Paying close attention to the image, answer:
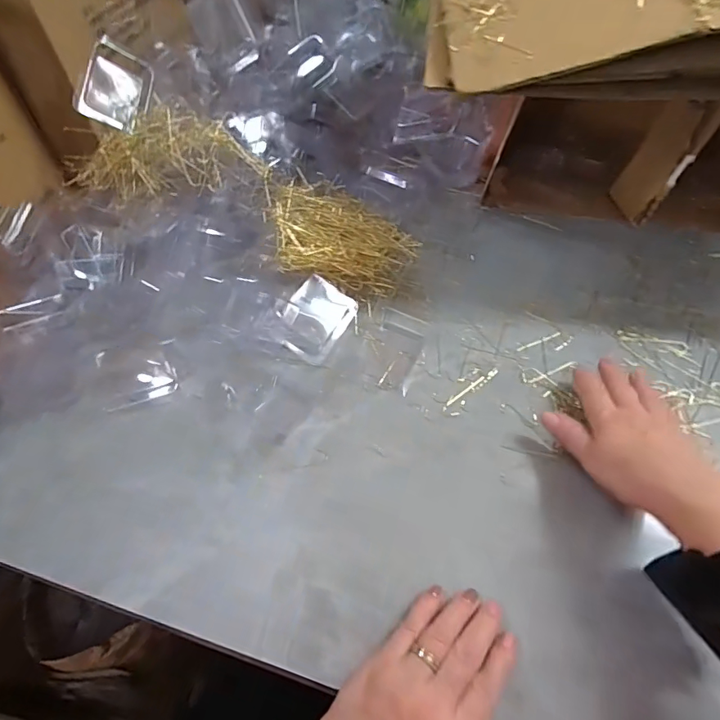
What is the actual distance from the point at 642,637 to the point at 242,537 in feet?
0.98

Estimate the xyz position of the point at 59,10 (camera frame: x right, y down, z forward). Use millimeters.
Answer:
(-302, -351, 421)

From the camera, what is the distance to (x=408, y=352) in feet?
1.58

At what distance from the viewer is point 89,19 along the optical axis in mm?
456

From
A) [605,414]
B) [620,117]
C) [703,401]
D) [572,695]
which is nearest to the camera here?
[572,695]

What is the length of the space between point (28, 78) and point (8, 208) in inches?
5.66

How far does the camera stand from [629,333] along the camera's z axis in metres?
0.50

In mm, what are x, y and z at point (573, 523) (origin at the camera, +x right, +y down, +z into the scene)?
(168, 129, 384)

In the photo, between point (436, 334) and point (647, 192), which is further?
point (647, 192)

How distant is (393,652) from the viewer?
32.0cm

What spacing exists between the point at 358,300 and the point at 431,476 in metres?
0.20

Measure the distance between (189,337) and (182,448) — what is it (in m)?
0.12

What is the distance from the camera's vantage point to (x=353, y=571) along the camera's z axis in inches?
14.34

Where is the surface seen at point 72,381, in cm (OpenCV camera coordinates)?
(-30.3, 2.2, 46.2)

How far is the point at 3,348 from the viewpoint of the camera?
0.44 meters

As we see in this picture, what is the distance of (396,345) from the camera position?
0.49 meters

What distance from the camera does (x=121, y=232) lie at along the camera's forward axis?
0.49 meters

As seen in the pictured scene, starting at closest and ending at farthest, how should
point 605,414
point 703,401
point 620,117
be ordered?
point 605,414 < point 703,401 < point 620,117

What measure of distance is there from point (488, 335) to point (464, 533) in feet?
0.68

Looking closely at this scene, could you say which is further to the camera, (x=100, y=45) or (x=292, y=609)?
(x=100, y=45)

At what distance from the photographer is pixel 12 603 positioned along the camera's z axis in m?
0.67

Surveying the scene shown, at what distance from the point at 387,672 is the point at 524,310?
373 millimetres

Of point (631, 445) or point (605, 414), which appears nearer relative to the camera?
point (631, 445)
